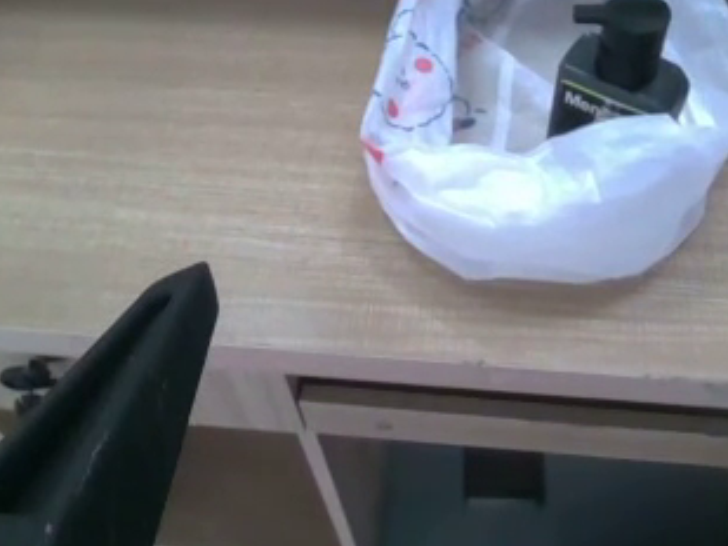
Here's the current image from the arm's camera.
Between the spot at pixel (x=472, y=257) and the spot at pixel (x=488, y=38), the one lying at greater depth is the spot at pixel (x=488, y=38).
The camera sees the spot at pixel (x=630, y=316) at a depth of 16 inches.
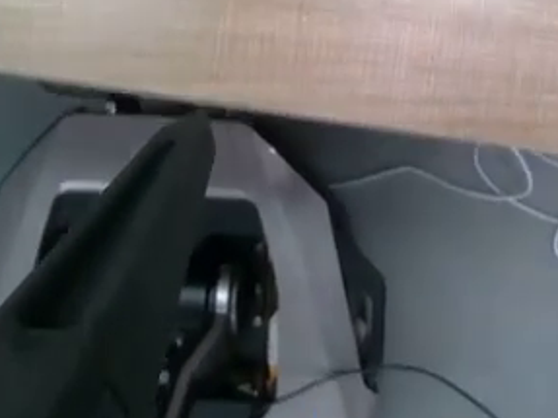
Between the spot at pixel (x=300, y=144) and the spot at pixel (x=537, y=80), the one lying at greater depth is the spot at pixel (x=300, y=144).
The camera sees the spot at pixel (x=428, y=370) at a depth of 40 inches.
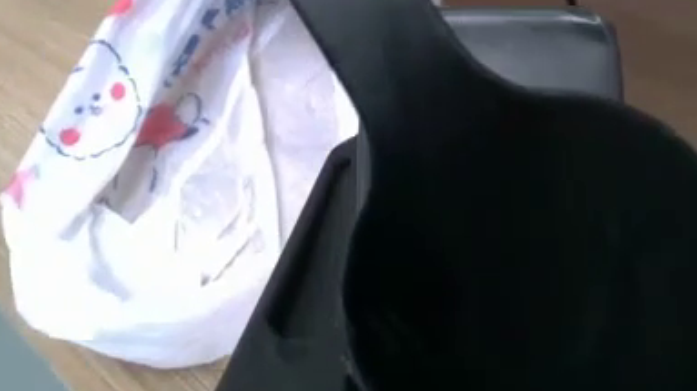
Between the spot at pixel (x=51, y=251) and the spot at pixel (x=19, y=122), the one lying at greater depth is the spot at pixel (x=19, y=122).
The camera sees the spot at pixel (x=213, y=102) at a depth of 16 inches.
